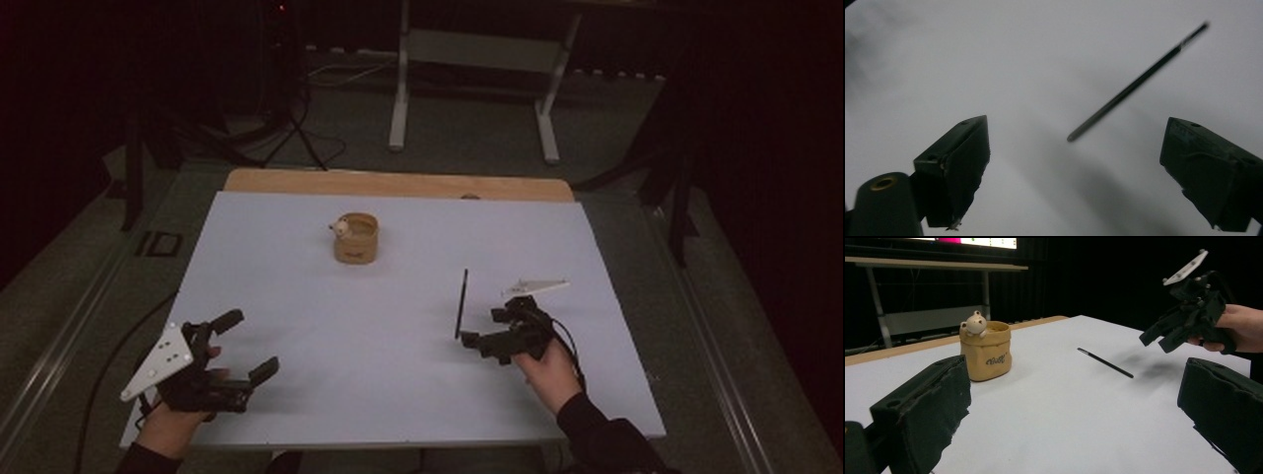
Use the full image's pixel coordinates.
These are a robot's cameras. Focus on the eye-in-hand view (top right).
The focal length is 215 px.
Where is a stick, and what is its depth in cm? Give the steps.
Location: (1135, 84)
Opposite edges: (1068, 141), (1209, 22)
Size in the image = sqrt((1209 - 1068)^2 + (141 - 22)^2) = 185 px
Physical size ≈ 15.5 cm
Distance from the camera = focal length * physical size / size in the image = 215 * 15.5 / 185 = 18.0 cm
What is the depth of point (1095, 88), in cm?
17.8
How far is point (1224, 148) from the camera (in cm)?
6.3
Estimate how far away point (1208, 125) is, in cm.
14.3
